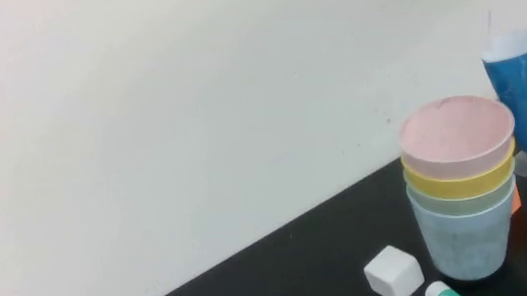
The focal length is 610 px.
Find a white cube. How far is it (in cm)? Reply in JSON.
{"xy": [392, 273], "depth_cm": 51.9}
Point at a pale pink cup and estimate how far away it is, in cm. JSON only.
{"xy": [456, 136], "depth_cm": 44.4}
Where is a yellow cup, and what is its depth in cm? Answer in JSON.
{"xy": [480, 184], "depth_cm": 43.2}
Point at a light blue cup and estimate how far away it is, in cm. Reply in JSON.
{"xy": [467, 244], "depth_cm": 48.5}
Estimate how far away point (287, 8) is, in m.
0.60
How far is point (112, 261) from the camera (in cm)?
64.4
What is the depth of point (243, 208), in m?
0.68
